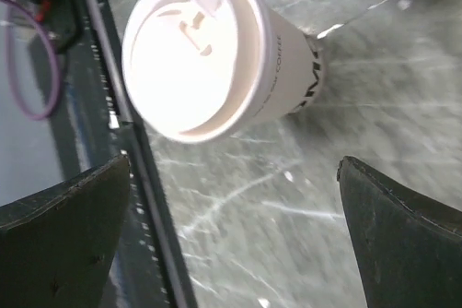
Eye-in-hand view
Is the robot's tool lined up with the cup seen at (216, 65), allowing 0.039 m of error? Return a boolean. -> True
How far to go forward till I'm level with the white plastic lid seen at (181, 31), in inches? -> About 2.5 in
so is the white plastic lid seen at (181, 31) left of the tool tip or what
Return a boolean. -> True
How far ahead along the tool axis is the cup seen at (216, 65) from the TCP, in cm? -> About 4.0 cm
